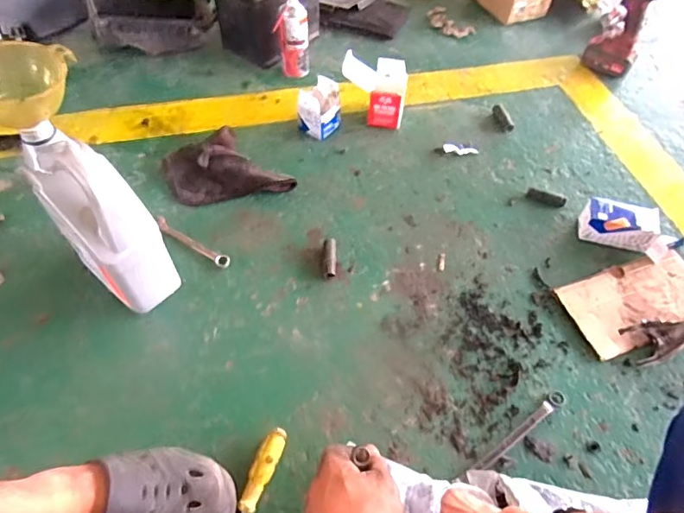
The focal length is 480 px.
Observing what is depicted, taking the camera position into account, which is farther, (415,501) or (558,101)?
(558,101)

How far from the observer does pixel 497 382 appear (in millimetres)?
775

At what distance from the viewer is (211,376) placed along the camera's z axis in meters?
0.777

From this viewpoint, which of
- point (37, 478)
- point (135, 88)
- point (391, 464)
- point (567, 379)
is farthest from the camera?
point (135, 88)

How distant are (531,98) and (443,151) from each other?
31.1cm

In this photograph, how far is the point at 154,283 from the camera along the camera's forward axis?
79.1 cm

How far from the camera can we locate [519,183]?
40.35 inches

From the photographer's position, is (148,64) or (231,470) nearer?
(231,470)

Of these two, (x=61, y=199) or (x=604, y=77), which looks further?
(x=604, y=77)

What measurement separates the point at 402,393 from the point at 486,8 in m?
1.181

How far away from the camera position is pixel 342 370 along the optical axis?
0.792 m

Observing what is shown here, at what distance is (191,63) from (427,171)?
26.47 inches

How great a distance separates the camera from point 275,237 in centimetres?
92.5

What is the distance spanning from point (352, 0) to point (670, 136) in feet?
2.878

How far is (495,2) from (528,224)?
768mm

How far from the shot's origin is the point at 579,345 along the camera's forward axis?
82.0 cm

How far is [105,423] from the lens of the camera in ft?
2.394

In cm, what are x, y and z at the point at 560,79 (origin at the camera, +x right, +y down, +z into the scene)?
(55.6, -45.0, 122.0)

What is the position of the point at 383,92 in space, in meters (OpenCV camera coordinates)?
(0.090, -0.354, 1.038)

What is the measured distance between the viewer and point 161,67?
1.208 meters

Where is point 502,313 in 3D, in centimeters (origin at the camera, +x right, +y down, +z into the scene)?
(28.3, 10.1, 84.9)

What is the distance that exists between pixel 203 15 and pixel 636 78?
111.3 cm

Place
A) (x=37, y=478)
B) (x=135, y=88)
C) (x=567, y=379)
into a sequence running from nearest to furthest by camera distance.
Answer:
1. (x=37, y=478)
2. (x=567, y=379)
3. (x=135, y=88)
